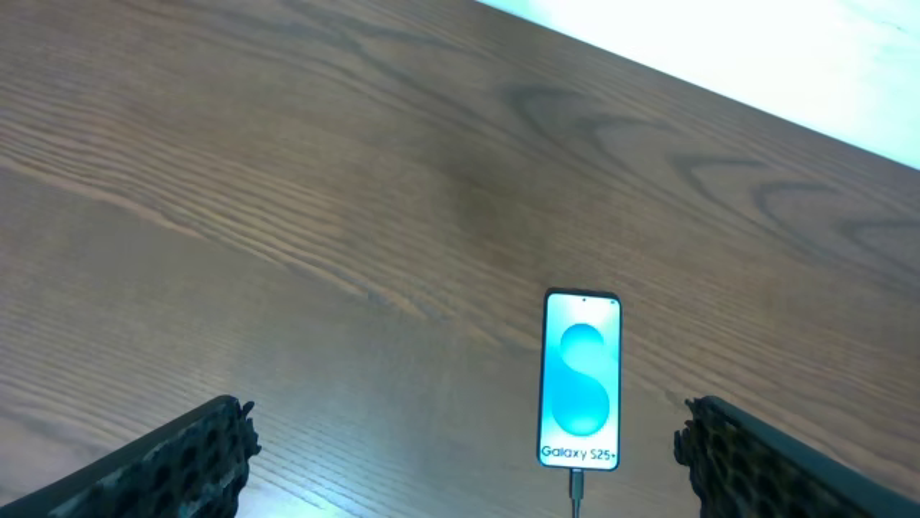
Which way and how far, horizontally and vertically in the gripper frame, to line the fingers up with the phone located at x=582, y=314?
right 11.4 centimetres, then down 17.1 centimetres
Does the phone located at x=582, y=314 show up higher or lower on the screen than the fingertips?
higher
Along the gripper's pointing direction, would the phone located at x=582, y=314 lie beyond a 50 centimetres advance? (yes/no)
no
